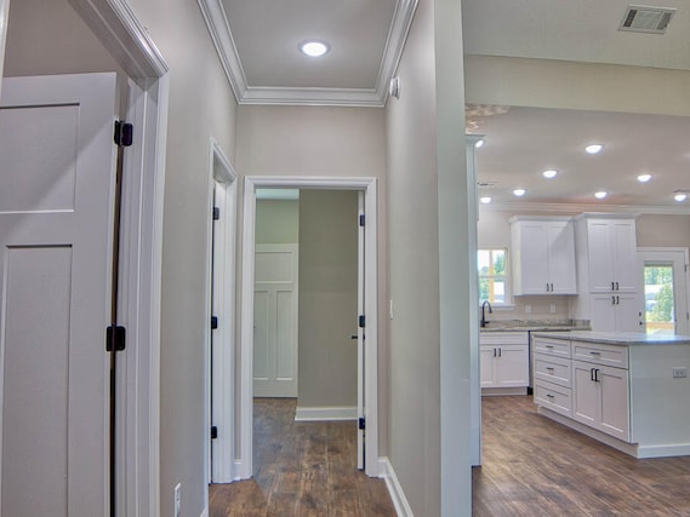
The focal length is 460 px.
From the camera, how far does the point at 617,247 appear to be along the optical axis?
6478mm

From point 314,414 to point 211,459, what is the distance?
1753 millimetres

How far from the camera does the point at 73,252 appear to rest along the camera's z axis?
64.1 inches

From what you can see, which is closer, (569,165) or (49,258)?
(49,258)

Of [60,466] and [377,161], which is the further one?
[377,161]

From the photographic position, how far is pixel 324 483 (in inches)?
122

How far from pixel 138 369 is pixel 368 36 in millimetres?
2165

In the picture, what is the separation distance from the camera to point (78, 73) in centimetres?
182

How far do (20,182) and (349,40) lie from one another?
1.90m

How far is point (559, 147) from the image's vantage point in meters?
4.41

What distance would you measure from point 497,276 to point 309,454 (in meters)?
4.42

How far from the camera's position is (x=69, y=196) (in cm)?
165

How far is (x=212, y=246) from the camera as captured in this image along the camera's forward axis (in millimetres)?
3138

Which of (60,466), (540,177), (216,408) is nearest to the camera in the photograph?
(60,466)

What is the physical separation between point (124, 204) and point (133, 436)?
83 centimetres

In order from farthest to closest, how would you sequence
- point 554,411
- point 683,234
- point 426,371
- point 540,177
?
point 683,234, point 540,177, point 554,411, point 426,371

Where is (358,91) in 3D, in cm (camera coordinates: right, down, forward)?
(10, -122, 337)

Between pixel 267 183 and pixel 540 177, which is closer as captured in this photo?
pixel 267 183

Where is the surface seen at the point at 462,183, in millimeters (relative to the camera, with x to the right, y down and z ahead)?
(471, -300, 1832)

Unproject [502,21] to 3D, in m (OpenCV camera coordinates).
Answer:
(0.94, -1.42, 2.73)

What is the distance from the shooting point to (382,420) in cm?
323

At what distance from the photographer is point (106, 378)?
161 centimetres

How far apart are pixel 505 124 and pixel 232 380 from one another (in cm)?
293
